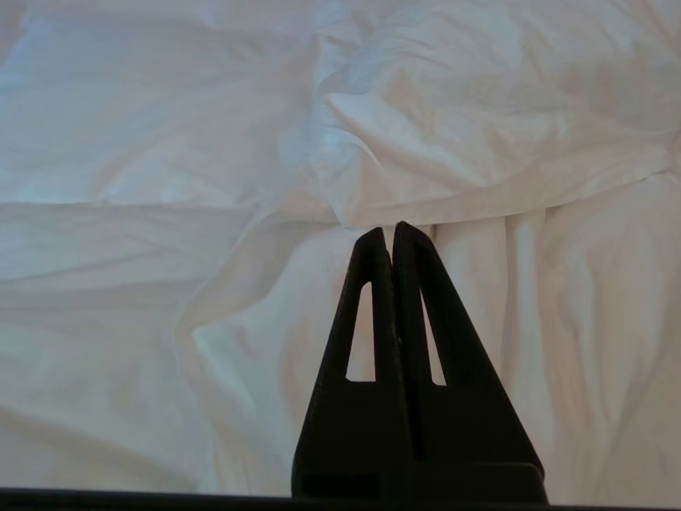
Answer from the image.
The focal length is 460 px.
> Is the duvet at (497,128) further back in the scene than the surface at (124,244)?
Yes.
> What's the depth of the surface at (66,172) in this frame?
It's roughly 38.1 centimetres from the lens.
> Along the viewing direction, how far away is the surface at (194,68)?
Estimated at 49.8 centimetres.
> Give me the range from the camera to the surface at (372,48).
41.9 centimetres.
